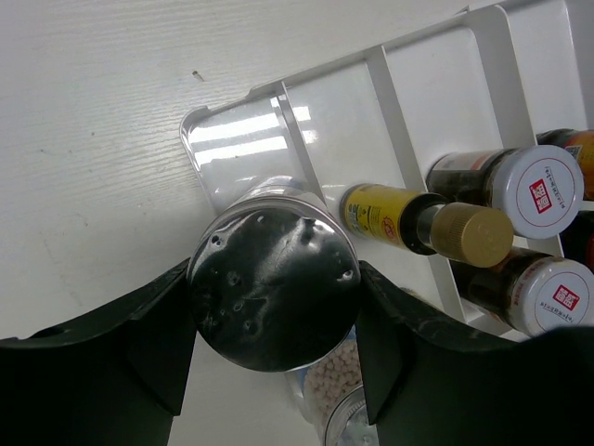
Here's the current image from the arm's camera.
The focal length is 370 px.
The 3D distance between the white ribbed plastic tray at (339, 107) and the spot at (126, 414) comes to 26.8 centimetres.
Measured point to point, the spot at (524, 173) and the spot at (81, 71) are 31.1 centimetres apart.
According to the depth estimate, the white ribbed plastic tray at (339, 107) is 29.6 centimetres from the camera.
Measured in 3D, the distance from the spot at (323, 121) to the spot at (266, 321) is 21.3 centimetres.
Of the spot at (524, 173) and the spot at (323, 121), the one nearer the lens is the spot at (524, 173).
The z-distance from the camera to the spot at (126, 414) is 8.1 centimetres.
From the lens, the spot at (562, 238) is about 33.5 centimetres away.
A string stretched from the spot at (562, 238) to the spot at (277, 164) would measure 27.4 centimetres.
